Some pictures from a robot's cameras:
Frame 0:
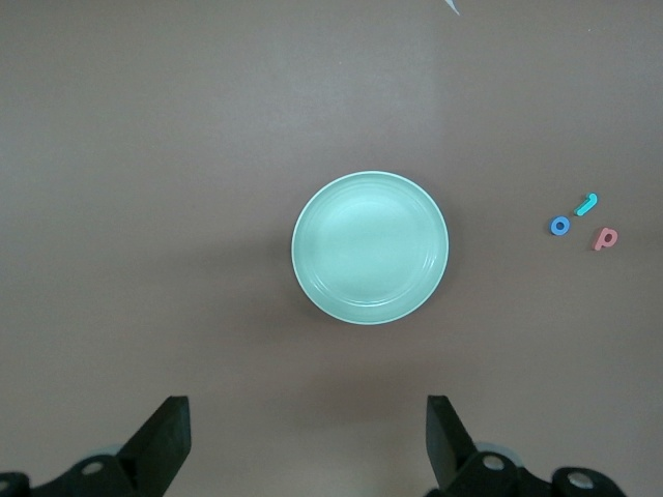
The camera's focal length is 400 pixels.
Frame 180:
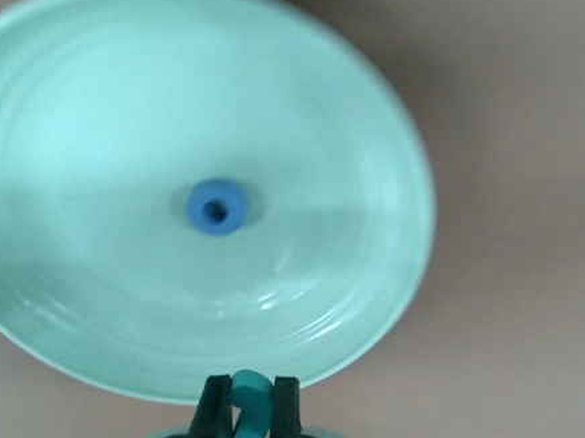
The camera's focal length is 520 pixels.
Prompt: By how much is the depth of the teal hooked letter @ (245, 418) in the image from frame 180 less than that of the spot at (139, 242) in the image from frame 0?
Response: 368mm

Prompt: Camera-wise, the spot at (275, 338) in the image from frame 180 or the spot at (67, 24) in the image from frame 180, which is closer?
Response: the spot at (67, 24) in the image from frame 180

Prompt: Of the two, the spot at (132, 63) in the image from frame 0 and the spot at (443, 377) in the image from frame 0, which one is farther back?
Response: the spot at (443, 377) in the image from frame 0

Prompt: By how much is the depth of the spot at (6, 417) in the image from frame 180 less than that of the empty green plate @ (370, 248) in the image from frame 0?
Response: 216mm

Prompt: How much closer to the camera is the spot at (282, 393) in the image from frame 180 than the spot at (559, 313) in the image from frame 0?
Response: 414mm

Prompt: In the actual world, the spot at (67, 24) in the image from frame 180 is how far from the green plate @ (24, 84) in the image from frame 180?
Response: about 32mm

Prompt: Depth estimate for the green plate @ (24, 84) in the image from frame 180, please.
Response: about 186mm

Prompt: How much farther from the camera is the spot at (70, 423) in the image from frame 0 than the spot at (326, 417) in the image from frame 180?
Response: 261mm

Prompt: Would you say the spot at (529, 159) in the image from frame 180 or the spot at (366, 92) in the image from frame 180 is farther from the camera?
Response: the spot at (529, 159) in the image from frame 180

